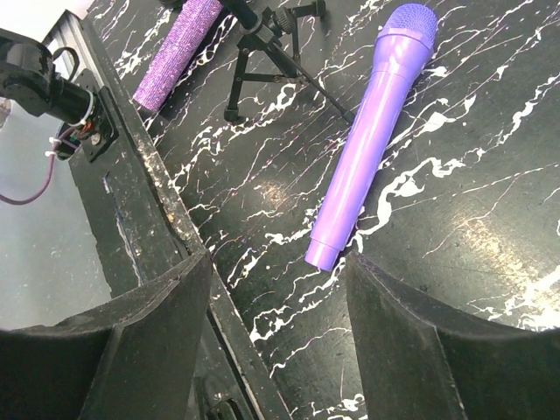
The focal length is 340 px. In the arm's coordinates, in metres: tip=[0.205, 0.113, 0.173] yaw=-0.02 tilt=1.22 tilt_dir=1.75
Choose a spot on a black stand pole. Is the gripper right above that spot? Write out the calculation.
Black stand pole: at (263, 31)
Going straight down, the gripper lands at: (370, 288)
Offset right in the image ≈ -0.047 m
Offset up in the image ≈ 0.205 m
Image right, in the arm's axes = (cos(yaw), sin(yaw)) = (cos(-0.02), sin(-0.02)) = (1.000, -0.020)
Image up, in the arm's axes = (-sin(yaw), cos(yaw)) = (0.020, 1.000)
Move = offset right × image right + offset up × image up = -0.047 × (1.000, -0.020) + 0.205 × (0.020, 1.000) = (-0.043, 0.206) m
New position = tip + move = (0.205, 0.113) + (-0.043, 0.206) = (0.162, 0.319) m
Distance to move = √((-0.043)² + 0.206²) = 0.210 m
Lined up (within 0.02 m)? 0.210 ≥ 0.02, so no
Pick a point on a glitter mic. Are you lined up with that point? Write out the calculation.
Glitter mic: at (197, 17)
Going straight down, the gripper lands at: (370, 288)
Offset right in the image ≈ -0.187 m
Offset up in the image ≈ 0.351 m
Image right, in the arm's axes = (cos(yaw), sin(yaw)) = (cos(-0.02), sin(-0.02)) = (1.000, -0.020)
Image up, in the arm's axes = (-sin(yaw), cos(yaw)) = (0.020, 1.000)
Move = offset right × image right + offset up × image up = -0.187 × (1.000, -0.020) + 0.351 × (0.020, 1.000) = (-0.180, 0.355) m
New position = tip + move = (0.205, 0.113) + (-0.180, 0.355) = (0.025, 0.468) m
Distance to move = √((-0.180)² + 0.355²) = 0.398 m
Lined up (within 0.02 m)? 0.398 ≥ 0.02, so no
